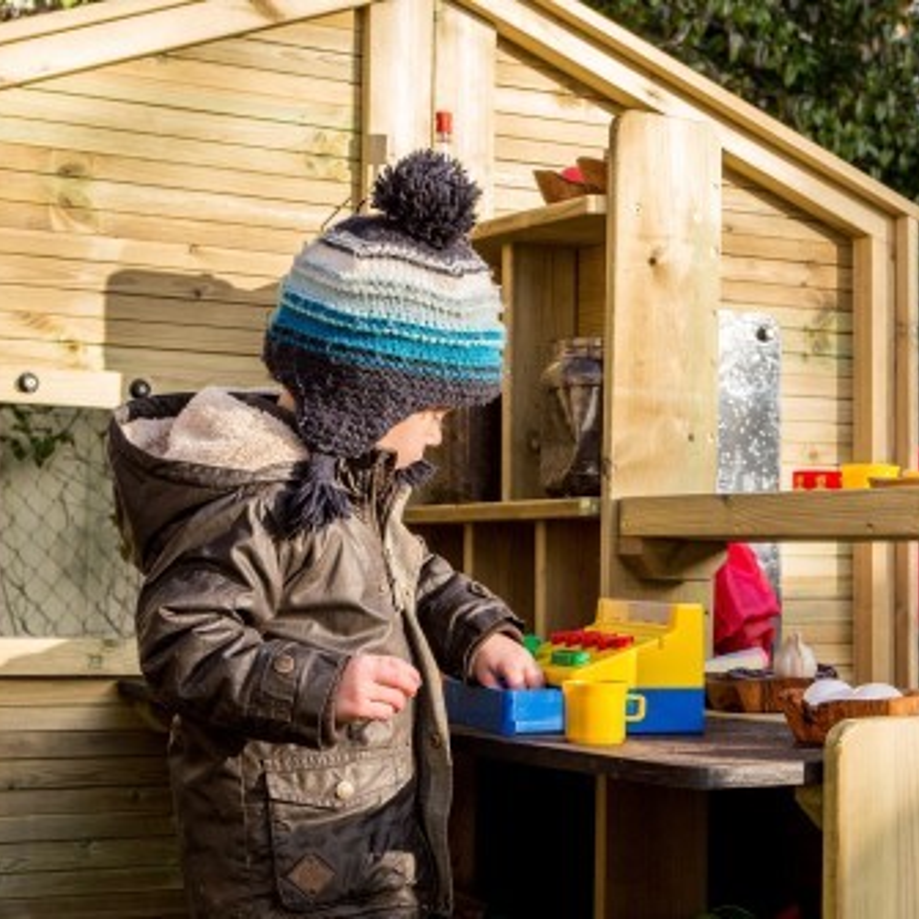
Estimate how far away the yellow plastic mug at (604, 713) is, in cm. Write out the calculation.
Opposite edges: (563, 713), (645, 713)
True size ≈ 12.8 cm
Size in pixels = 645 − 563 = 82 px
Focal length ≈ 2140 px
Depth = focal length × true size ÷ size in pixels = 2140 × 12.8 ÷ 82 = 334.0 cm
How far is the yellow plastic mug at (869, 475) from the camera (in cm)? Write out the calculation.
Opposite edges: (839, 477), (899, 474)
True size ≈ 10.3 cm
Size in pixels = √((899 − 839)² + (477 − 474)²) = 60 px
Depth = focal length × true size ÷ size in pixels = 2140 × 10.3 ÷ 60 = 367.4 cm
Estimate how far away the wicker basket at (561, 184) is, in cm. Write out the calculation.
Opposite edges: (536, 184), (587, 184)
True size ≈ 11.2 cm
Size in pixels = 587 − 536 = 51 px
Depth = focal length × true size ÷ size in pixels = 2140 × 11.2 ÷ 51 = 470.0 cm
